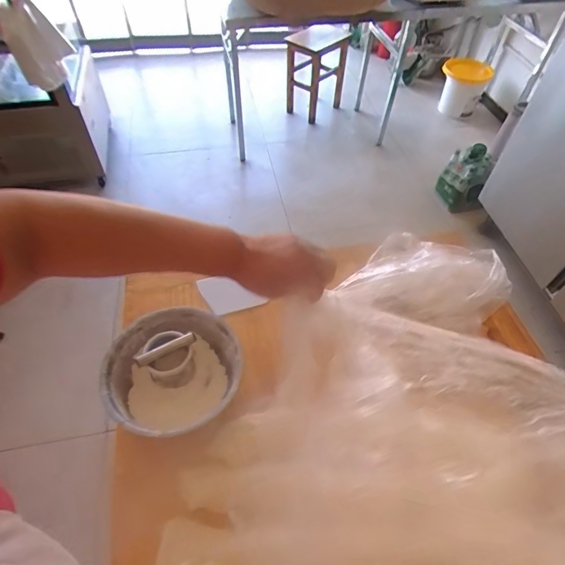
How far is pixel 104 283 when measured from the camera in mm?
1346

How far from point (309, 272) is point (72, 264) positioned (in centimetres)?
23.2

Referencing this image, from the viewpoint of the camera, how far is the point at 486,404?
381 millimetres

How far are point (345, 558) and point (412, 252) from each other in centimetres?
57.0

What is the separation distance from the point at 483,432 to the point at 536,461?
0.704ft

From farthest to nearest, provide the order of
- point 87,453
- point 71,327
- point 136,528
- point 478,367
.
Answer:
point 71,327
point 87,453
point 136,528
point 478,367

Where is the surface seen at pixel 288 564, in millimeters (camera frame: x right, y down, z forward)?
(9, 379, 532)

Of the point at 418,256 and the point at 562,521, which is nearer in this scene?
the point at 562,521

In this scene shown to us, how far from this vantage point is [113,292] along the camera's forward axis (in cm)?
137.7

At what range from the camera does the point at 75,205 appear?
358mm

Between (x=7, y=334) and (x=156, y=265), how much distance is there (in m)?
1.338

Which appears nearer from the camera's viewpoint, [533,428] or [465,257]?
[533,428]

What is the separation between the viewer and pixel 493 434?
1.199 ft

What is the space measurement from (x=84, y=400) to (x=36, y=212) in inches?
53.90

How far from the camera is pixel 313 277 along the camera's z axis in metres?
0.432

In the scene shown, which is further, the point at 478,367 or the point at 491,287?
the point at 491,287

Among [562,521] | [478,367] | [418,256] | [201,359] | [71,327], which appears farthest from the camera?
[71,327]

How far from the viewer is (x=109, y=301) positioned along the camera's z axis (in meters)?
1.386

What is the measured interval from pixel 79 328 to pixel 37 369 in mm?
261

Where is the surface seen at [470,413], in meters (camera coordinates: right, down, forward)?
(0.179, 0.125, 0.376)

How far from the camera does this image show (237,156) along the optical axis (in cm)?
272.7

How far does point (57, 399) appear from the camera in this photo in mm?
1539

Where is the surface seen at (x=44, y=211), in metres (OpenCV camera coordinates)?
(-0.208, -0.062, 0.346)
